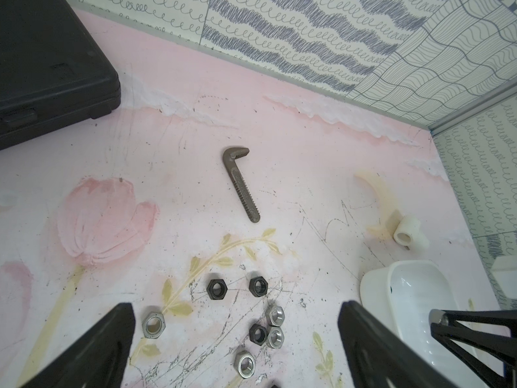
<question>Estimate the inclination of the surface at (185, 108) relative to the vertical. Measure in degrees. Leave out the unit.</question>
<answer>90</answer>
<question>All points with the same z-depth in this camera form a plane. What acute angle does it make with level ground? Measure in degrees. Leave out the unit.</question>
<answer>35</answer>
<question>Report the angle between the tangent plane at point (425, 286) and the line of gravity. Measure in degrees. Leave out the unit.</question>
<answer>43</answer>
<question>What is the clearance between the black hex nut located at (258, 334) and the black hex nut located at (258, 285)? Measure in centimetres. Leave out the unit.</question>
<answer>3.4</answer>
